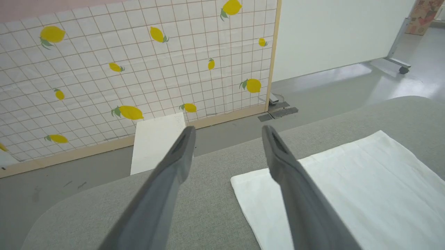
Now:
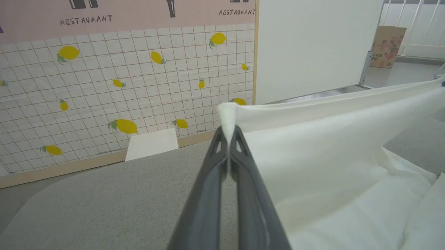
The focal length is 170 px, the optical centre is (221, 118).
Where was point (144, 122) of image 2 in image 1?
[149, 107]
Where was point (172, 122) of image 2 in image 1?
[180, 106]
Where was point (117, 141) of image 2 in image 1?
[123, 128]
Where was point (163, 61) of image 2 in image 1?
[165, 39]
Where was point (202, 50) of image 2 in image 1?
[212, 23]
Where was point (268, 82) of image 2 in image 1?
[286, 56]
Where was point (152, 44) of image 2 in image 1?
[150, 18]
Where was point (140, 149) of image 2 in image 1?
[147, 135]
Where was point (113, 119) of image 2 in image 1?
[115, 106]
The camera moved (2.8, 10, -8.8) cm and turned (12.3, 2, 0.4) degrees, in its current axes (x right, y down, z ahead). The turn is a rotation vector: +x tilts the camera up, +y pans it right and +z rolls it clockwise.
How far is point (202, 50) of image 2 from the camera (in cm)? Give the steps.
In image 1: (212, 23)
Lens distortion: small
Without the rotation = (212, 23) rotated by (-12.3, -2, -0.4) degrees = (207, 66)
Parallax in y = 66 - 50 = 16 px
Pixels from centre = 66 - 118 = -52 px
Depth = (focal length * move down - pixels from centre * move ahead) / parallax = (170 * 10 - (-52) * (-8.8)) / 16 = (1700 - 457.6) / 16 = 1242.4 / 16 = 77.7 cm
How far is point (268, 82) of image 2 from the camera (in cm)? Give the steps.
In image 1: (286, 56)
Lens distortion: small
Without the rotation = (286, 56) rotated by (-12.3, -2, -0.4) degrees = (276, 95)
Parallax in y = 95 - 82 = 13 px
Pixels from centre = 95 - 118 = -23 px
Depth = (focal length * move down - pixels from centre * move ahead) / parallax = (170 * 10 - (-23) * (-8.8)) / 13 = (1700 - 202.4) / 13 = 1497.6 / 13 = 115.2 cm
